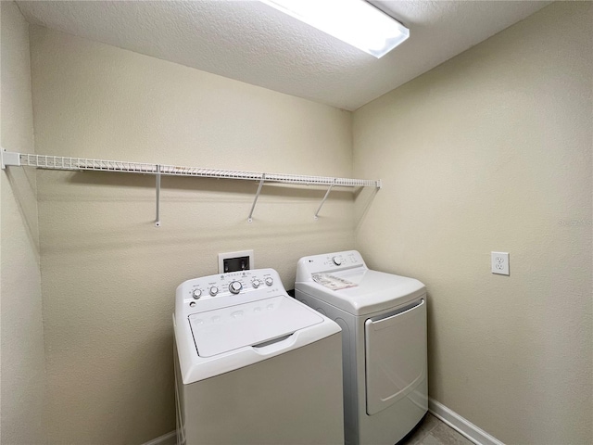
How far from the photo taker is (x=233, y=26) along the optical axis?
120 cm

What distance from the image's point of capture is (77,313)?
1.23 meters

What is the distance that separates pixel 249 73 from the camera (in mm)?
1591

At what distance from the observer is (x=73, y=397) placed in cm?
122

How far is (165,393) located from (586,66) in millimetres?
2734

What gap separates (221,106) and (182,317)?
4.48ft

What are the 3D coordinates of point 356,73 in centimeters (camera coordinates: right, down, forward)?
(42, -104, 162)

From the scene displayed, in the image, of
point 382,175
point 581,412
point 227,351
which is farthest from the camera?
point 382,175

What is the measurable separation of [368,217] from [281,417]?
1.59 metres

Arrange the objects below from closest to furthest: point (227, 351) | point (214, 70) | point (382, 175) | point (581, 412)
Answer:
1. point (227, 351)
2. point (581, 412)
3. point (214, 70)
4. point (382, 175)

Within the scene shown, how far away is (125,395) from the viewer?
132cm

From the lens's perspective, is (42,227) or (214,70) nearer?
(42,227)

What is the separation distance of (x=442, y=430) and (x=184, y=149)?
247cm

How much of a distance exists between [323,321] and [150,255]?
42.8 inches

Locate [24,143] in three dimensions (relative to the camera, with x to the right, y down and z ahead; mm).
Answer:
(-1253, -365, 1065)

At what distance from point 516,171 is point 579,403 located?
1.13 meters

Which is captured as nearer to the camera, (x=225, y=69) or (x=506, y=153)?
(x=506, y=153)

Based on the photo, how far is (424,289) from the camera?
154cm

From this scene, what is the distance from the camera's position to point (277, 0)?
102cm

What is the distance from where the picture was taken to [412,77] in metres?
1.68

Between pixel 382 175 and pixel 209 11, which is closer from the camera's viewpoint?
pixel 209 11

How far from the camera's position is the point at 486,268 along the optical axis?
4.45 feet

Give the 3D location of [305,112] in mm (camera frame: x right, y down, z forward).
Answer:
(75, -935, 1970)
